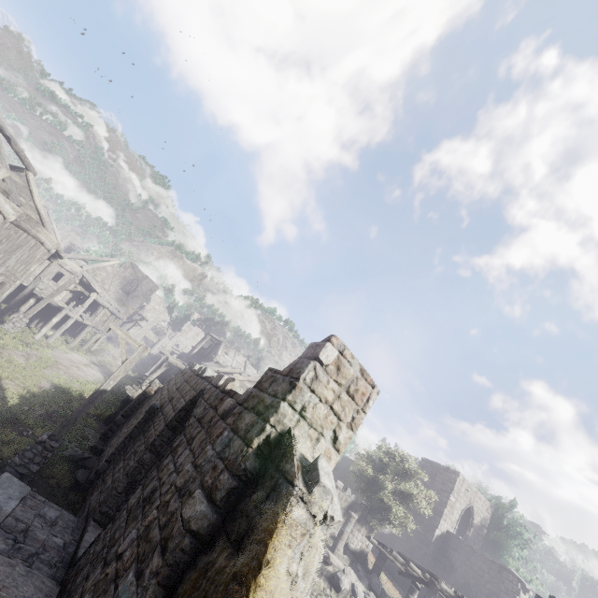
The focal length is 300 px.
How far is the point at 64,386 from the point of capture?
16656 millimetres

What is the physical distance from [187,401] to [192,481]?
5.18 meters

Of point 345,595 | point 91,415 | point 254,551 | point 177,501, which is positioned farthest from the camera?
point 91,415

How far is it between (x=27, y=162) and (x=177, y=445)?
23059mm

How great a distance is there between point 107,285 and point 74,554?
105 feet

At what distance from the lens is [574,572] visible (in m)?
69.1

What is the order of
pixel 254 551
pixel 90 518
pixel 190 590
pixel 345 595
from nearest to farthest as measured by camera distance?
pixel 254 551, pixel 190 590, pixel 90 518, pixel 345 595

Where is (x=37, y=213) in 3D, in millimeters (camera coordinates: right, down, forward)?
(-17346, -5679, 19859)

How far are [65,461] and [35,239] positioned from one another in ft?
45.5

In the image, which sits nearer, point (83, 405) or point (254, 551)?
point (254, 551)

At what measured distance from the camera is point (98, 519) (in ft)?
25.6

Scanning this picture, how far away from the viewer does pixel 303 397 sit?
4230 mm

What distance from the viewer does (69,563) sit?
6.46 meters

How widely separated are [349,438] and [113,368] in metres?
37.1

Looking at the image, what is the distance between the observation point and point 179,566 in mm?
3367

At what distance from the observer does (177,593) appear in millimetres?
3154

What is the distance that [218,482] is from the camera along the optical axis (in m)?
3.73

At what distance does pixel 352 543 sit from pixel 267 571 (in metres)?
23.0

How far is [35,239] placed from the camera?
1797cm

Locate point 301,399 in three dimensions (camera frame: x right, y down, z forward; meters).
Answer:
(0.03, 1.42, 4.21)

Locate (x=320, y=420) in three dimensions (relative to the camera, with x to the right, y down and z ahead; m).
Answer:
(0.32, 1.76, 4.31)

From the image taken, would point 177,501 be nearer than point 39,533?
Yes

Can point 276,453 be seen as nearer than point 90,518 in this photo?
Yes
